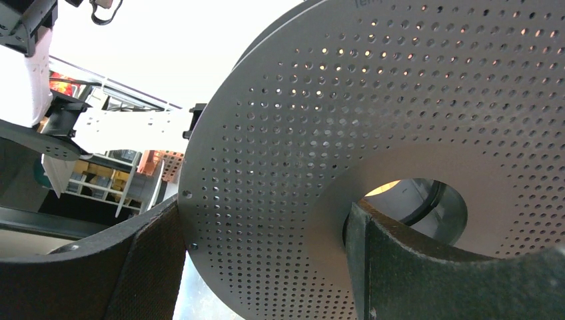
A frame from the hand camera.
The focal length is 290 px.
* **the grey spool located at (430, 103) lateral side:** right
* **depth to the grey spool located at (430, 103) (cm):** 10.0
